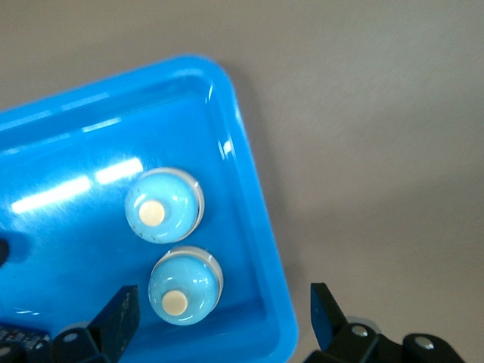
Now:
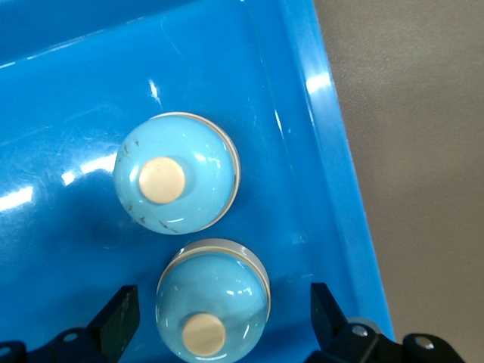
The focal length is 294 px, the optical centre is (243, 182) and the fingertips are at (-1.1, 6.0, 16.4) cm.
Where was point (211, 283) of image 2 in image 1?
[181, 273]
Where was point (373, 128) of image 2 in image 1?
[287, 177]
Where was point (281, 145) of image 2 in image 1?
[228, 188]
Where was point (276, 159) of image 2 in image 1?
[226, 196]
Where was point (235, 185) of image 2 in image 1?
[199, 212]
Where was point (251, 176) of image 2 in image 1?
[211, 206]
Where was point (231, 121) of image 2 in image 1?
[198, 172]
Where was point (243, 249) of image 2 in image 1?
[204, 253]
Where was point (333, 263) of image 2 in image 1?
[256, 262]
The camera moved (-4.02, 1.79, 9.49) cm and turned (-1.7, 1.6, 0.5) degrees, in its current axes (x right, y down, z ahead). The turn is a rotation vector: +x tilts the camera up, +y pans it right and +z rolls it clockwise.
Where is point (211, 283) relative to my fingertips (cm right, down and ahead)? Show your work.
Match in image 1: (181, 273)
Lens distortion: small
Corrected for the turn = (181, 273) rotated by (1.7, -1.6, -0.5) degrees = (174, 265)
Disparity in x = 174 - 211 = -37 px
Pixels from centre = 174 - 243 = -69 px
Depth = (focal length · move right - pixels from centre · move ahead) / disparity = (294 · (-4.02) - (-69) · 9.49) / (-37) = (-1181.88 - (-654.81)) / (-37) = -527.07 / (-37) = 14.2 cm
Right of the camera = (x - centre x) · depth / focal length = (211 - 243) · 14.2 / 294 = -1.5 cm
Down from the camera = (y - centre y) · depth / focal length = (283 - 182) · 14.2 / 294 = 4.9 cm
Offset = (right, down, depth) - fingertips = (-1.5, 4.9, 14.2) - (-1.1, 6.0, 16.4) = (-0.4, -1.1, -2.2) cm
Would closing now pinch that exact spot? maybe
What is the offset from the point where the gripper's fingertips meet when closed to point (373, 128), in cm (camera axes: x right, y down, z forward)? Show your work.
Match in image 1: (287, 177)
Lens distortion: small
Corrected for the turn = (287, 177) rotated by (1.7, -1.6, -0.5) degrees = (279, 168)
Disparity in x = 279 - 373 = -94 px
Pixels from centre = 279 - 243 = 36 px
Depth = (focal length · move right - pixels from centre · move ahead) / disparity = (294 · (-4.02) - 36 · 9.49) / (-94) = (-1181.88 - 341.64) / (-94) = -1523.52 / (-94) = 16.2 cm
Right of the camera = (x - centre x) · depth / focal length = (373 - 243) · 16.2 / 294 = 7.2 cm
Down from the camera = (y - centre y) · depth / focal length = (128 - 182) · 16.2 / 294 = -3.0 cm
Offset = (right, down, depth) - fingertips = (7.2, -3.0, 16.2) - (-1.1, 6.0, 16.4) = (8.3, -9.0, -0.2) cm
Would closing now pinch that exact spot? no
